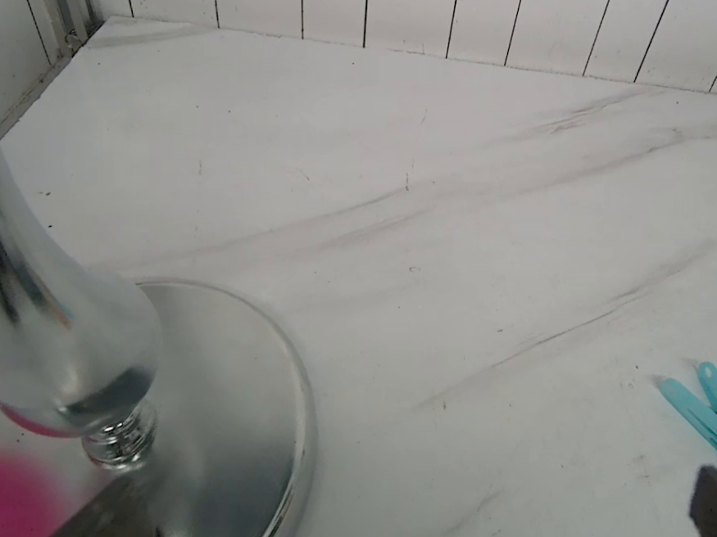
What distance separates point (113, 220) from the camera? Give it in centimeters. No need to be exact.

Estimated at 33 cm.

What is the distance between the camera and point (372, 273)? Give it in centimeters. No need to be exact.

I'd estimate 31 cm.

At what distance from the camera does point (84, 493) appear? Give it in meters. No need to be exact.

0.22 m or so.

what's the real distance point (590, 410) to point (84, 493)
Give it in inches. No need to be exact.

It comes to 9 in.

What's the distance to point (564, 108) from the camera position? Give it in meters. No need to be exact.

It's about 0.43 m away.

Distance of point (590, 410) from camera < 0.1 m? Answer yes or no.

No.

